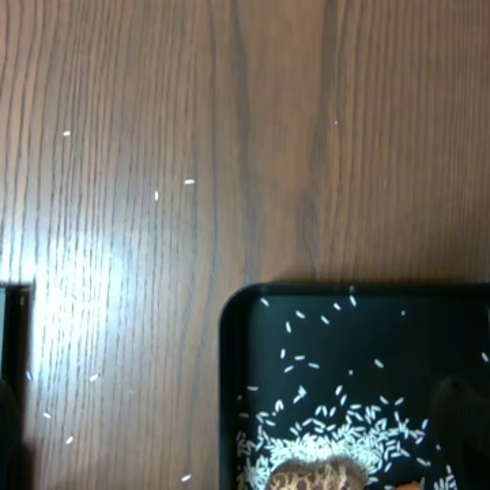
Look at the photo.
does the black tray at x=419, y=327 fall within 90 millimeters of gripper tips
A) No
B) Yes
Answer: A
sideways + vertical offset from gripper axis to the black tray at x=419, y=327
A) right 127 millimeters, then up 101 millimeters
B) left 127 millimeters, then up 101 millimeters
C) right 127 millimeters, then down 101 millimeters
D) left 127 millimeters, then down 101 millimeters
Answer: C
